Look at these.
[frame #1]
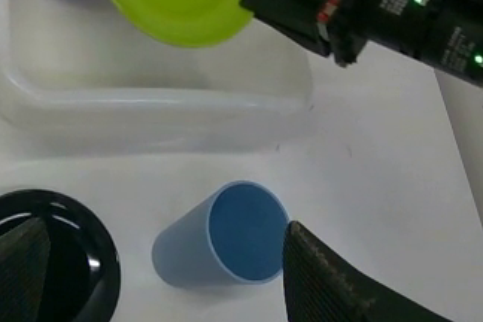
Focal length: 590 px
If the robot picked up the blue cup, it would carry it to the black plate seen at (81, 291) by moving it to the left in the frame.
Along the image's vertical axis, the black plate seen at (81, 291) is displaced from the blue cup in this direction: down.
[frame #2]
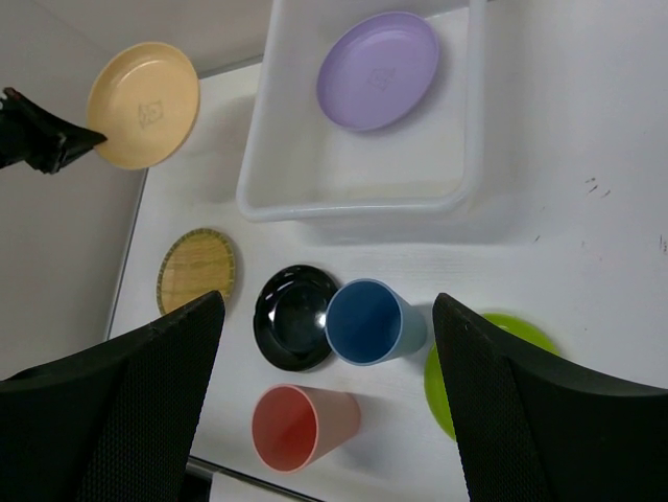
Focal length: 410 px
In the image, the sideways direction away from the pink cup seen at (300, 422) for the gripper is right.
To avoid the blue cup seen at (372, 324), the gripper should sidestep left.
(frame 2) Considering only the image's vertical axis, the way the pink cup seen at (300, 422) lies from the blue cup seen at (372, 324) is down.
